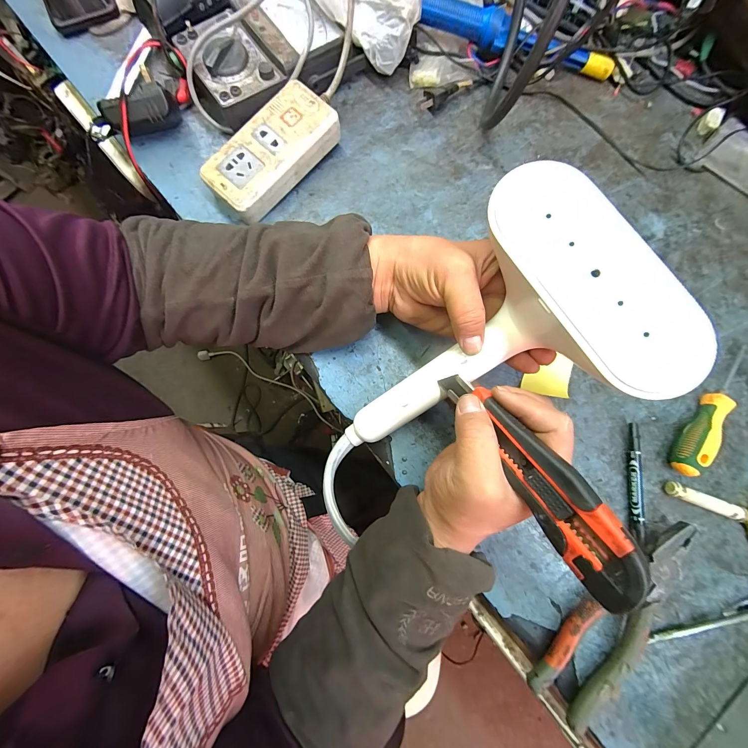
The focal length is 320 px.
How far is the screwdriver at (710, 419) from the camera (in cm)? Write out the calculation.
Edge pixels: (745, 346), (681, 474)
Actual span across the line of sight ≈ 14.0 cm
Apparent span = √((745 - 681)² + (474 - 346)²) = 143 px
Distance from the camera = focal length · actual span / apparent span = 320 · 14.0 / 143 = 31.3 cm
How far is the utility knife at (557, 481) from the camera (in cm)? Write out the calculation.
Edge pixels: (455, 375), (640, 606)
Actual span across the line of sight ≈ 19.7 cm
Apparent span = √((640 - 455)² + (606 - 375)²) = 296 px
Distance from the camera = focal length · actual span / apparent span = 320 · 19.7 / 296 = 21.3 cm
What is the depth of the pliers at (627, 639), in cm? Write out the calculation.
Edge pixels: (696, 528), (566, 718)
Actual span across the line of sight ≈ 20.3 cm
Apparent span = √((696 - 566)² + (718 - 528)²) = 230 px
Distance from the camera = focal length · actual span / apparent span = 320 · 20.3 / 230 = 28.2 cm
